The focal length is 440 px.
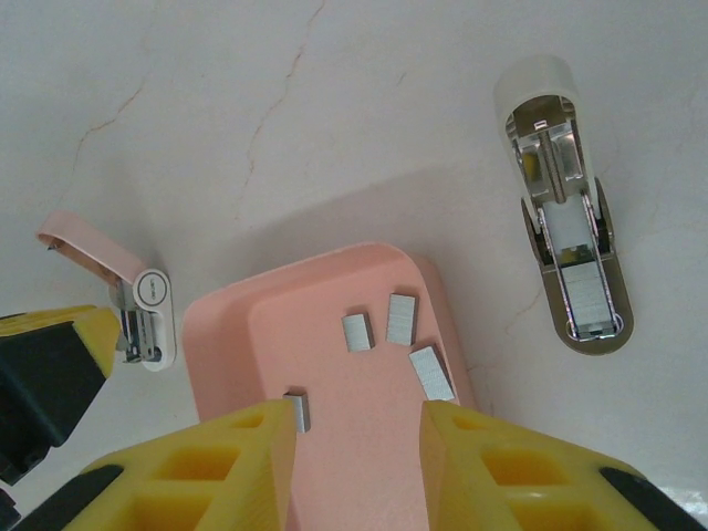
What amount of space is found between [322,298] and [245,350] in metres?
0.057

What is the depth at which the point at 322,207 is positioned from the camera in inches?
8.86

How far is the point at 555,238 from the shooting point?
0.159 m

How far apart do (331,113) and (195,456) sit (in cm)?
18.5

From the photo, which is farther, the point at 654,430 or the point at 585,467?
the point at 654,430

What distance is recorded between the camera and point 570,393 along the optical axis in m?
0.178

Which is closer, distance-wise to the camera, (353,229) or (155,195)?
(353,229)

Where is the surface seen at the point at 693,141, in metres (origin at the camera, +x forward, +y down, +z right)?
(0.155, -0.045, 0.123)

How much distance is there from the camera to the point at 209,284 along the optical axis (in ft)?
0.862

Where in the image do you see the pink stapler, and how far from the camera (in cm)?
(100,260), 24.3 cm

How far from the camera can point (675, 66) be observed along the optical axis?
156mm

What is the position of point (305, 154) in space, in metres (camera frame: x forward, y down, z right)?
(0.228, -0.058, -0.024)

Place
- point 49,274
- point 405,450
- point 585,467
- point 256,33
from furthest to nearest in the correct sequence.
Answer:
1. point 49,274
2. point 256,33
3. point 405,450
4. point 585,467

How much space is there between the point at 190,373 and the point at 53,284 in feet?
0.654

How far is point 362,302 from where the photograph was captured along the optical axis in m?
0.215

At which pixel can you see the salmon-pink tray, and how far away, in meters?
(221,321), 0.232 meters

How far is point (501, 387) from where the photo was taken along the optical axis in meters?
0.190

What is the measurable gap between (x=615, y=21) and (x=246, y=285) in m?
0.187

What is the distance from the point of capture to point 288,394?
236 mm
